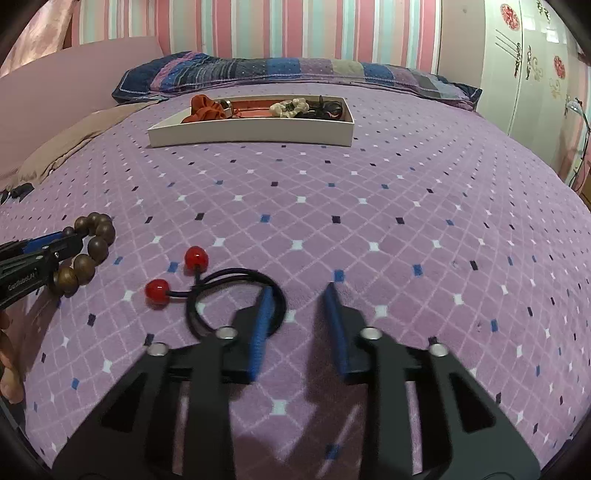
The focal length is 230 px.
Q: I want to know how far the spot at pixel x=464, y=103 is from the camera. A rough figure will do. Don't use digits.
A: Nine hundred thirty-nine millimetres
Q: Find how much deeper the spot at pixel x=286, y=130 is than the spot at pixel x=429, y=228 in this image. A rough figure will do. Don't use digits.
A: One hundred twenty-two millimetres
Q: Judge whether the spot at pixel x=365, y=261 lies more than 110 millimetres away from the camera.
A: Yes
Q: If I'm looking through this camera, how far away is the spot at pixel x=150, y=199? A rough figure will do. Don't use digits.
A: One hundred ninety-four millimetres
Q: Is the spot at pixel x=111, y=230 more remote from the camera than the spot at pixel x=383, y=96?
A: No
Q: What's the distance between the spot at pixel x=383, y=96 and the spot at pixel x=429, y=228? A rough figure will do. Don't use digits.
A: Eight hundred thirty-one millimetres
